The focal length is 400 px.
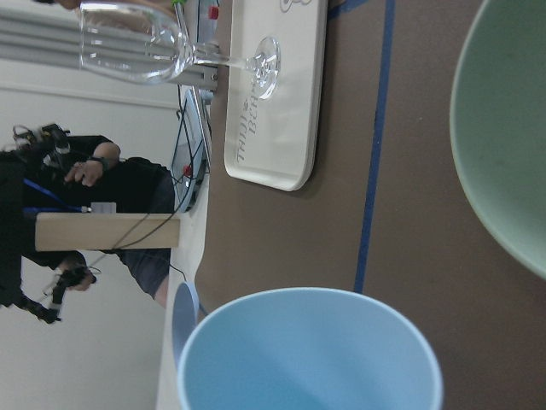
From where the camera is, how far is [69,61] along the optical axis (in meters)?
0.530

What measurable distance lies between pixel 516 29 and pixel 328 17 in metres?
0.225

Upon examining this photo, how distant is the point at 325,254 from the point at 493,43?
0.735ft

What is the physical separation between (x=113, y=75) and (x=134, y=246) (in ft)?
2.935

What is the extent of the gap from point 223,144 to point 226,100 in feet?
0.211

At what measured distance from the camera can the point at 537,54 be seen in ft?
0.535

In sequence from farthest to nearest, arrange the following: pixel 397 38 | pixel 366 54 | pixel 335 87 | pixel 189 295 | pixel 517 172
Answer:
pixel 189 295 → pixel 335 87 → pixel 366 54 → pixel 397 38 → pixel 517 172

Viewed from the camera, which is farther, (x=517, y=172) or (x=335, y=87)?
(x=335, y=87)

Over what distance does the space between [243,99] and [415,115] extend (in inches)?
12.01

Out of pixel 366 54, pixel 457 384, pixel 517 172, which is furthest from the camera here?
pixel 366 54

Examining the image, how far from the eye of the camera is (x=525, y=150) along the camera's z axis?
0.166 metres

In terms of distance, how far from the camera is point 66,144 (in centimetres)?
117.0

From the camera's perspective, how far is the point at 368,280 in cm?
30.1

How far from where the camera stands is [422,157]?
257mm

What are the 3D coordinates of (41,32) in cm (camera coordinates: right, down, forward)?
(-29.8, -22.4, 50.7)

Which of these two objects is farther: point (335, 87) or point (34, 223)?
point (34, 223)

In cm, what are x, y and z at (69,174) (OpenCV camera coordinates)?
(-64.6, -10.3, 125.7)

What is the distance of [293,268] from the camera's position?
40.1 cm

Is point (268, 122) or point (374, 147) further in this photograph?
point (268, 122)

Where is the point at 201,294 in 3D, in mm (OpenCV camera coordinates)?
(-121, 147, 671)

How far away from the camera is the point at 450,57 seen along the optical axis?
0.239m

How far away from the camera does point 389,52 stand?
28.5 cm
